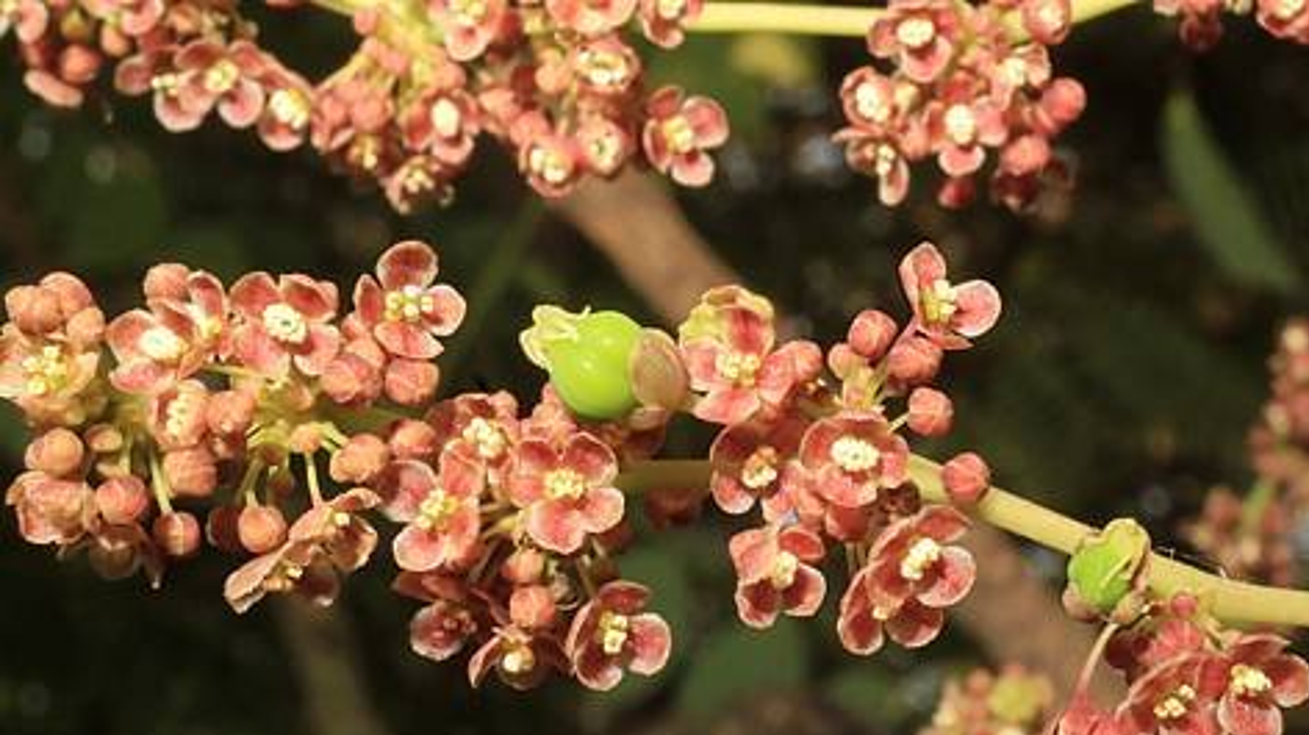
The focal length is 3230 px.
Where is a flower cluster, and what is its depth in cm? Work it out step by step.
Location: (841, 453)
Edges: (761, 298), (863, 653)
Apparent size = sqrt((863 - 761)**2 + (653 - 298)**2) = 369 px
Actual size ~ 1.9 cm
Distance = focal length * actual size / apparent size = 3230 * 1.9 / 369 = 16.6 cm
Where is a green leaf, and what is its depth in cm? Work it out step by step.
Location: (1221, 203)
Edges: (1166, 106), (1277, 292)
Apparent size = sqrt((1277 - 1166)**2 + (292 - 106)**2) = 217 px
Actual size ~ 2.3 cm
Distance = focal length * actual size / apparent size = 3230 * 2.3 / 217 = 34.2 cm
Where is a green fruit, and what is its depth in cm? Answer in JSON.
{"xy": [586, 359], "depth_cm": 16.2}
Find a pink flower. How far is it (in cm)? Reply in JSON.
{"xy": [744, 364], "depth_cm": 16.6}
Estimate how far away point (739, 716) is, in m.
0.350
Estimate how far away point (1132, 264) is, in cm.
45.4
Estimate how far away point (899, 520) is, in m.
0.168
